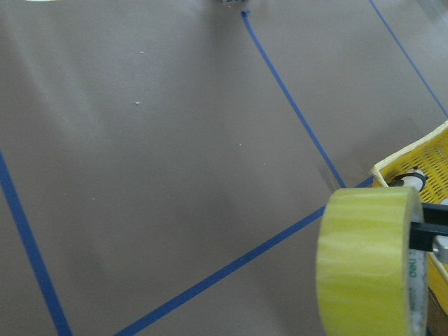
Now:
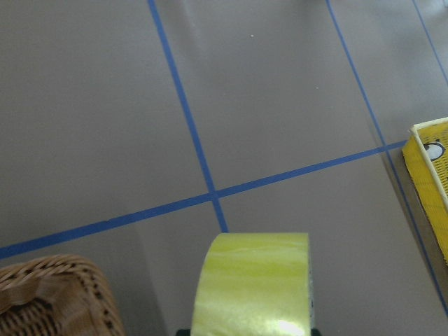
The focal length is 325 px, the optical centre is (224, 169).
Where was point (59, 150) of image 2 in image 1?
out of view
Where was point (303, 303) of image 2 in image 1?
moved
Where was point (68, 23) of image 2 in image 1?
out of view
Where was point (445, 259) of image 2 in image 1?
out of view
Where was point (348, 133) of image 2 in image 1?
[293, 190]
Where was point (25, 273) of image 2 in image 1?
out of view
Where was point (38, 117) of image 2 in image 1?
out of view
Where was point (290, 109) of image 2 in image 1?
[205, 183]
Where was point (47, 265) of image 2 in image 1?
out of view
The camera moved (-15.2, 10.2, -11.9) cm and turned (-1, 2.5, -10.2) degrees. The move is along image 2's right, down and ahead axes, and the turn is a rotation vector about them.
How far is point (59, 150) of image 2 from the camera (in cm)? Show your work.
In image 1: out of view, so can't triangulate
Depth by eye ≈ 33.7 cm
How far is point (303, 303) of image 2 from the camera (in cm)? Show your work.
In image 1: it moved, so can't triangulate
Depth by eye ≈ 13.1 cm
